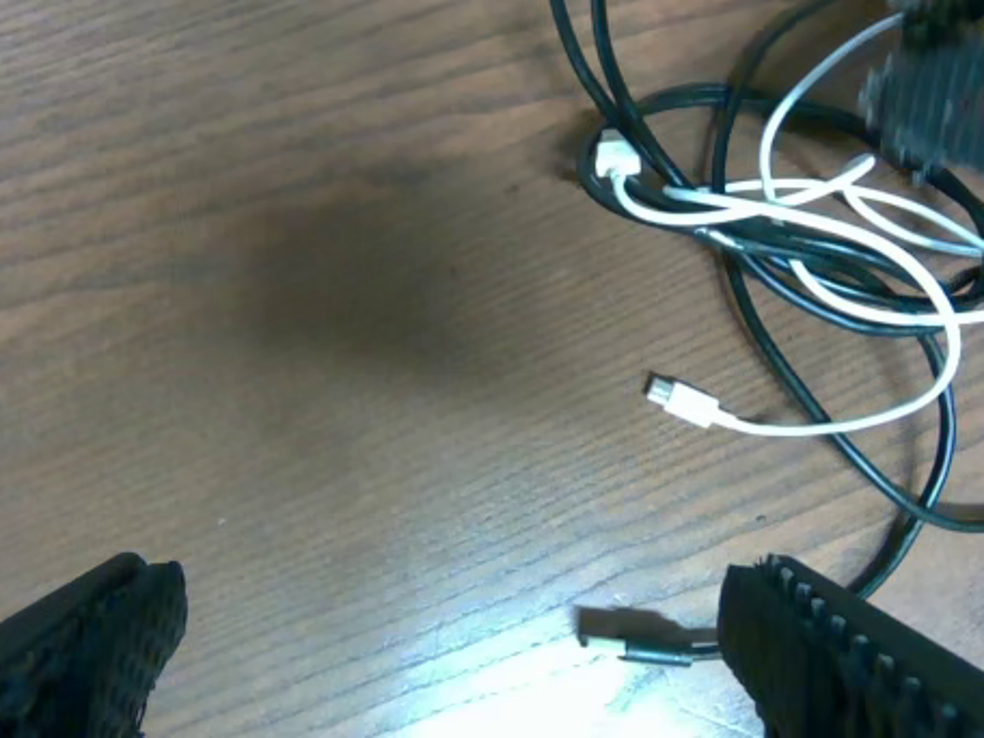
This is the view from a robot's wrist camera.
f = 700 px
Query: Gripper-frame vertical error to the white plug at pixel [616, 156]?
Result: up by 25 mm
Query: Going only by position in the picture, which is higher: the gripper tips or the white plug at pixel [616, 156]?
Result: the white plug at pixel [616, 156]
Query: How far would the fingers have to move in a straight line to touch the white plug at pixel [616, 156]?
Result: 190 mm
